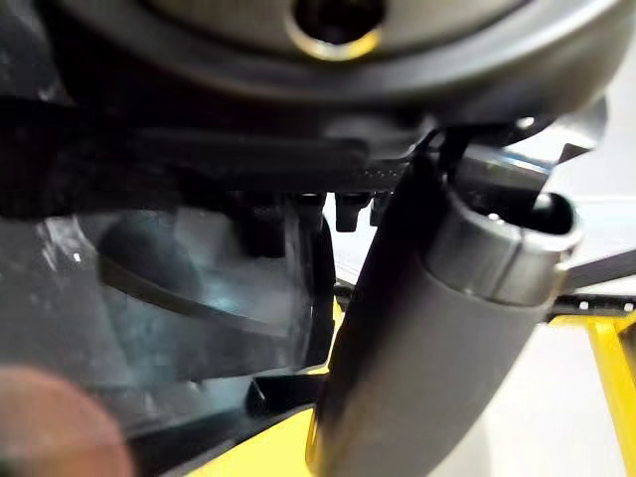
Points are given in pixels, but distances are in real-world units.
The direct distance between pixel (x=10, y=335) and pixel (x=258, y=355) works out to 7.0 cm.
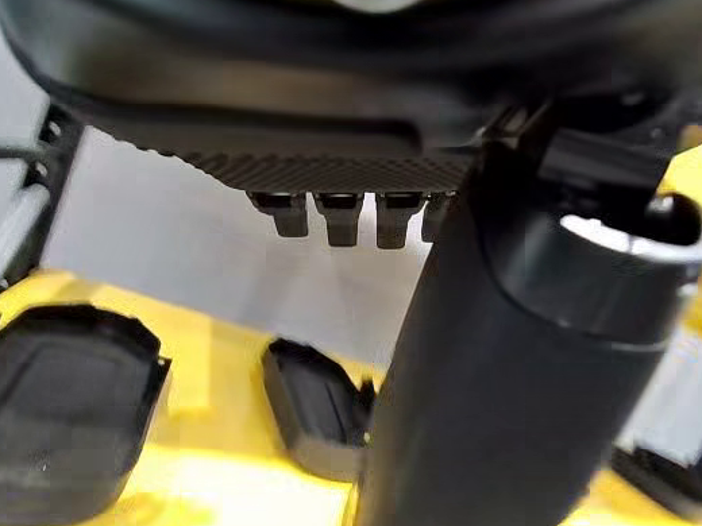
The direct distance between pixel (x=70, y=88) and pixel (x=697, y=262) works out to 8.5 cm.
